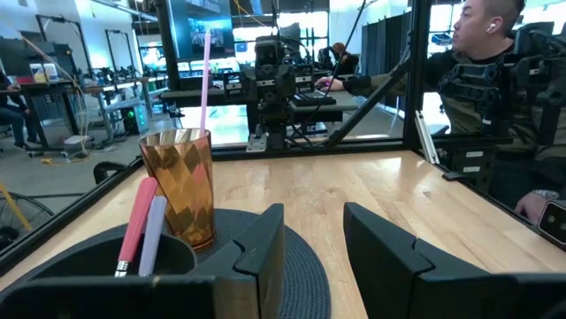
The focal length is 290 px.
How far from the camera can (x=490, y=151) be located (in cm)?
77.6

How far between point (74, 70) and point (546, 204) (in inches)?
196.06

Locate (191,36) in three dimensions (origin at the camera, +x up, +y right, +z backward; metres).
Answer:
(0.533, -0.398, -1.208)

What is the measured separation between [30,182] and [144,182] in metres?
3.684

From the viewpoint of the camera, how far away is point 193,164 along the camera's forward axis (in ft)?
1.168

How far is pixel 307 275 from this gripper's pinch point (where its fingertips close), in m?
0.260

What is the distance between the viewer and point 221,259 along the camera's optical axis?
65 mm

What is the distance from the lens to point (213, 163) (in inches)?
29.48

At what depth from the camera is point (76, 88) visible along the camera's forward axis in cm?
378.9

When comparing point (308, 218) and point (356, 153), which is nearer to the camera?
point (308, 218)

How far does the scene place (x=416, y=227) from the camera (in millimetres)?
428

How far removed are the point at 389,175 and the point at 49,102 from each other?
15.912ft

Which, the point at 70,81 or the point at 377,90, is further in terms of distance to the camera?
the point at 70,81

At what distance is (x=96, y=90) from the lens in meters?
3.945

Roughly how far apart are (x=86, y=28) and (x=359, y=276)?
5775 mm

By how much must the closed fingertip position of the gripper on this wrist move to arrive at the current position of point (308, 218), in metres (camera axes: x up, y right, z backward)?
(-0.072, 0.027, -0.358)

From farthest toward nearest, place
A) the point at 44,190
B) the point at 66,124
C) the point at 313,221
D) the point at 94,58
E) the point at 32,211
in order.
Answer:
the point at 94,58 → the point at 66,124 → the point at 44,190 → the point at 32,211 → the point at 313,221

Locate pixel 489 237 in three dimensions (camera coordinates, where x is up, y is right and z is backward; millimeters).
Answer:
(-104, 285, -396)

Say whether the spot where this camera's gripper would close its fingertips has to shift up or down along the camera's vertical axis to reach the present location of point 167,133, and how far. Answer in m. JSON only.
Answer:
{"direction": "up", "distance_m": 0.060}

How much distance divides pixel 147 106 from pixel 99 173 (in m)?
4.716

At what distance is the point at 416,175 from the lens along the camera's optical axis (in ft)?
1.996

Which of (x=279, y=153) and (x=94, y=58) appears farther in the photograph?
(x=94, y=58)

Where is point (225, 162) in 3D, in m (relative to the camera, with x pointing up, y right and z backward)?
(0.000, -0.158, -0.751)

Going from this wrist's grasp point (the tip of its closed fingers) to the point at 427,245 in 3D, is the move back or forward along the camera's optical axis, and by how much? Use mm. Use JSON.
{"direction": "back", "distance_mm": 39}

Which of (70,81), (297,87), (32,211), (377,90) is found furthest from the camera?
(70,81)

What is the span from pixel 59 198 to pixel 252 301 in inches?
130.36

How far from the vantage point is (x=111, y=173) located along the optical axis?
68.9cm
